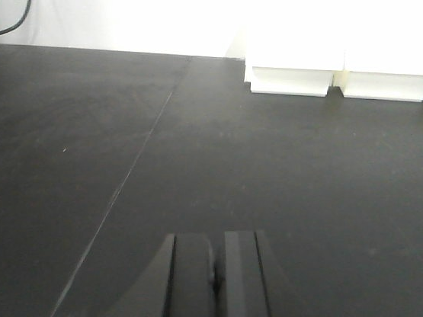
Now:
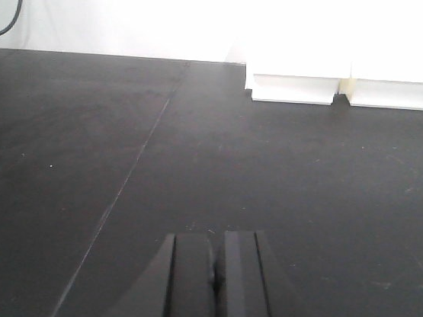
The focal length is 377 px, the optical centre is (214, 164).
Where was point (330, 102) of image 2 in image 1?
[324, 94]
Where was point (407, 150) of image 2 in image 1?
[395, 137]
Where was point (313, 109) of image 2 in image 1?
[309, 100]
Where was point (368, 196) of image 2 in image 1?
[357, 176]
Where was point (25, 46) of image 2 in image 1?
[33, 42]
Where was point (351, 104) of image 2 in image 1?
[345, 95]
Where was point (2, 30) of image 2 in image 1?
[11, 26]
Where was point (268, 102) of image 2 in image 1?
[266, 94]
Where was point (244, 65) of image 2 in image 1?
[243, 60]
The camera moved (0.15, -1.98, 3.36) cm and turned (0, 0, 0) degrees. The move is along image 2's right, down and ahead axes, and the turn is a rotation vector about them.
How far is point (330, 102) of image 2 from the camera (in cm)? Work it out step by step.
Same point in image 1: (324, 94)
Lens distortion: small
Without the rotation = (324, 94) rotated by (0, 0, 0) degrees = (324, 94)
Disparity in y = 94 − 102 = -8 px, too small to triangulate
Depth by eye ≈ 60.2 cm
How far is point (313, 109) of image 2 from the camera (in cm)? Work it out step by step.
Same point in image 1: (309, 100)
Lens distortion: small
Without the rotation = (309, 100) rotated by (0, 0, 0) degrees = (309, 100)
Disparity in y = 100 − 109 = -9 px, too small to triangulate
Depth by eye ≈ 59.0 cm
